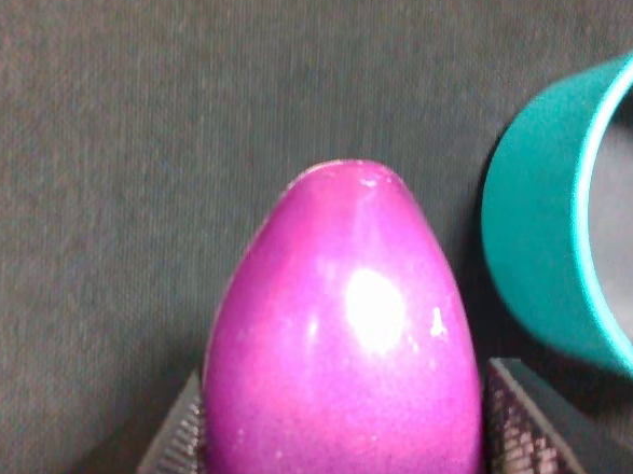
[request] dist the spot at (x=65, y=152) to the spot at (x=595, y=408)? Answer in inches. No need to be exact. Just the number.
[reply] 8
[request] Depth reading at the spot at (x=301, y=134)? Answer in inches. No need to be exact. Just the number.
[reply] 9
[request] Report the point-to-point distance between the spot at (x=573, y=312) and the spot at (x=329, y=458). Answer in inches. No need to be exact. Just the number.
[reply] 4
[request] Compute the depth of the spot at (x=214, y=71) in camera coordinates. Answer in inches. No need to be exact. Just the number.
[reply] 8
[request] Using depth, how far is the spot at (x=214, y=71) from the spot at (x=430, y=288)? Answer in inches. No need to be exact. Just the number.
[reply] 5
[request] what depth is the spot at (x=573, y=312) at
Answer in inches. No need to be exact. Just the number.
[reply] 7
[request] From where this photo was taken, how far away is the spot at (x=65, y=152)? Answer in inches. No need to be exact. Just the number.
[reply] 8
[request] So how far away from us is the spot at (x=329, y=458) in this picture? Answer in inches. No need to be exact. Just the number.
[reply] 4
